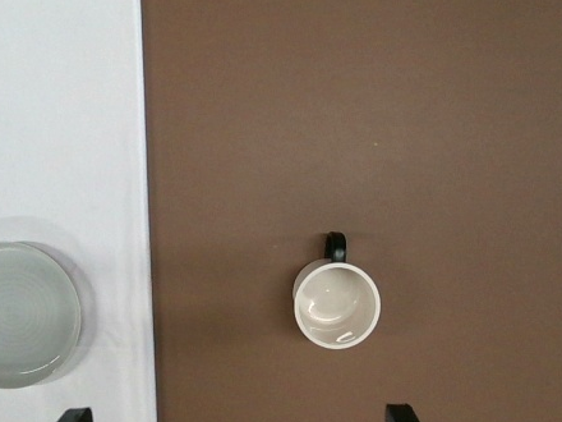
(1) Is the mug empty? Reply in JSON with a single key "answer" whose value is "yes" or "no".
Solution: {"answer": "yes"}
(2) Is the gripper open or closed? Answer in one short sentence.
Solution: The gripper is open.
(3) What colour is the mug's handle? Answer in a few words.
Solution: Black
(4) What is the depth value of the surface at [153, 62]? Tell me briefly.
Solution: Maybe 60 cm.
